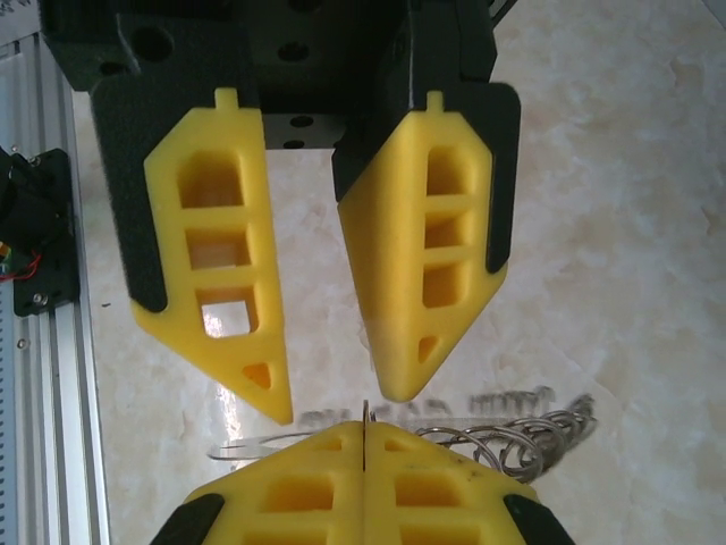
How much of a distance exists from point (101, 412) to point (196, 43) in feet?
1.48

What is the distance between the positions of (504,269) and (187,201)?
0.223 ft

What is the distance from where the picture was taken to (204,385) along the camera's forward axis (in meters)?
0.42

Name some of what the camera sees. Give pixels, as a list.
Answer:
- keyring [511, 436]

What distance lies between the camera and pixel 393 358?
0.337 ft

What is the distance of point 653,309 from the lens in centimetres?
37.2

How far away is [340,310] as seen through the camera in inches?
16.45

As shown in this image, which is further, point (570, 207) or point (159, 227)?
point (570, 207)

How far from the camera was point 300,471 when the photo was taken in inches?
2.79

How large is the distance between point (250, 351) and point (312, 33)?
0.214 feet

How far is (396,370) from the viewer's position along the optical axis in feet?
0.33

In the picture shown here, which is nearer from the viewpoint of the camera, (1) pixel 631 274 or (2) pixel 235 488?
(2) pixel 235 488

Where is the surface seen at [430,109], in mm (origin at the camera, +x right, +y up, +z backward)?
(13, 33, -87)

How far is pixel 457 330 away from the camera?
0.329ft

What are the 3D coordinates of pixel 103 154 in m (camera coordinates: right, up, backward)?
(-0.041, 0.019, -0.070)

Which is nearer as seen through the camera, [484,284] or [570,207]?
[484,284]

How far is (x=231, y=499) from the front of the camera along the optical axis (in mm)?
63

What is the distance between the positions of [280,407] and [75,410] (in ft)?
1.47
